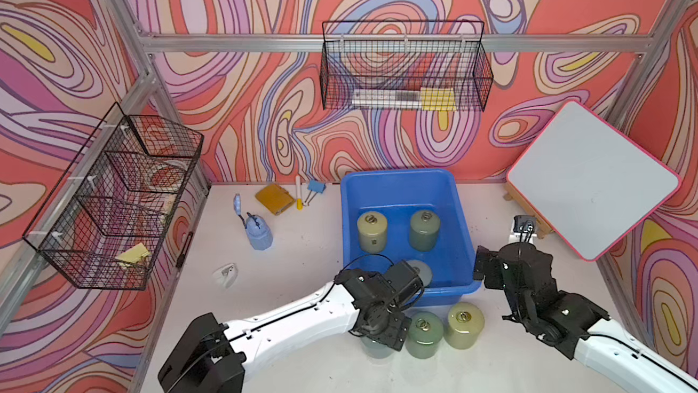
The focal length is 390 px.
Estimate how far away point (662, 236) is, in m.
0.890
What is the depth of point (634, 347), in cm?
49.8
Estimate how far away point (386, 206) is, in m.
1.154
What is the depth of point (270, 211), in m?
1.151
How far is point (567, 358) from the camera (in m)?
0.557
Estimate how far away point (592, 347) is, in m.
0.510
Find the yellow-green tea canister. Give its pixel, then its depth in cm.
(465, 320), 83.6 cm
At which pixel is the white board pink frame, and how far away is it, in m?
(591, 185), 1.143 m
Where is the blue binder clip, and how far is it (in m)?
(315, 187), 1.207 m
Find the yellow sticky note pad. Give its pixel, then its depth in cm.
(276, 199), 117.3 cm
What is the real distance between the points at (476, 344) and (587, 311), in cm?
39.0
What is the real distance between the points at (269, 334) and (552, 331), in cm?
38.4
